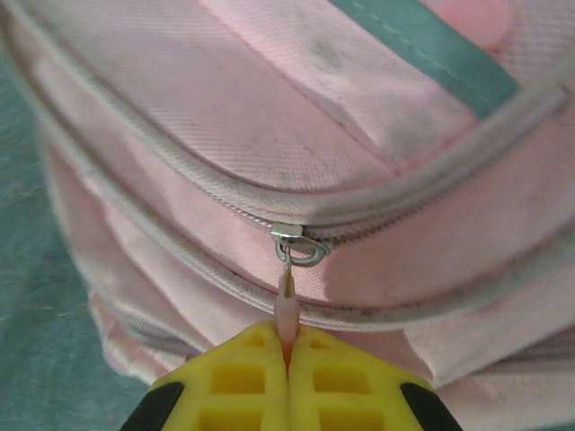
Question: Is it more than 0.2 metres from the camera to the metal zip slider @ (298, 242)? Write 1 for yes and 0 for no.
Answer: 0

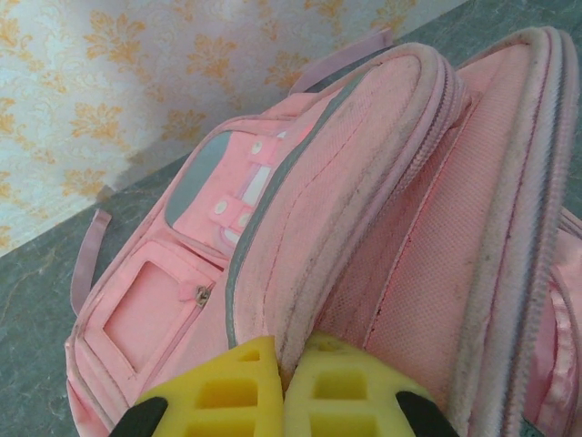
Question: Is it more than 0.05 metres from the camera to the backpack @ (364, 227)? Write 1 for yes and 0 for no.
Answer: 1

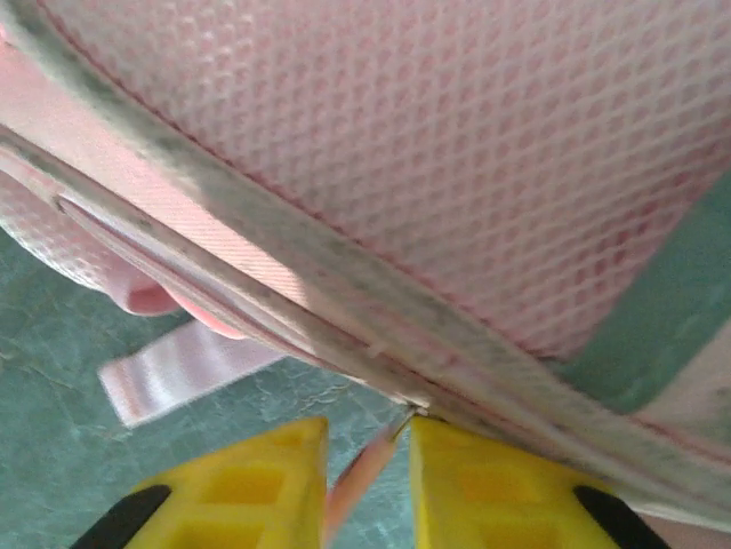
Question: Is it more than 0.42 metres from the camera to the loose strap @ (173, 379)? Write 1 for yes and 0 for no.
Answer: 0

